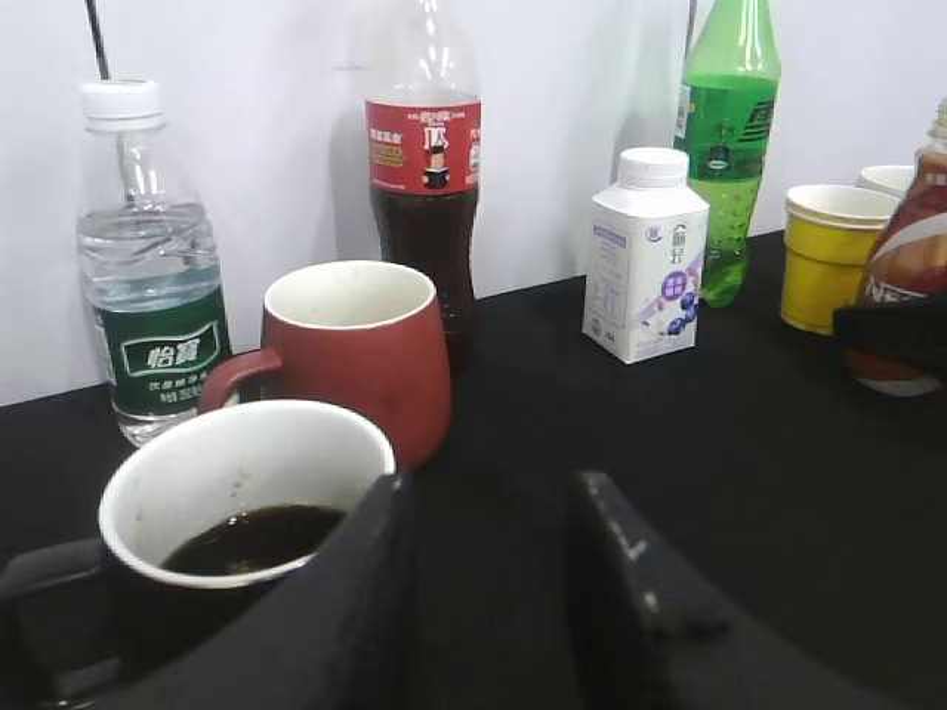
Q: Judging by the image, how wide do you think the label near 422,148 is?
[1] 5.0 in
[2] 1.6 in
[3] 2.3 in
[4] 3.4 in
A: 3
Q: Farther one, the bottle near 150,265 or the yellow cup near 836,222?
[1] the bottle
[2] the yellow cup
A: 2
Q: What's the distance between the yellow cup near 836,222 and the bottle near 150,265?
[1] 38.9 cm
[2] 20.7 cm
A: 1
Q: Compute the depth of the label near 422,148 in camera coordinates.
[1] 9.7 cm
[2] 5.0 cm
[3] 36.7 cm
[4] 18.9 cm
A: 3
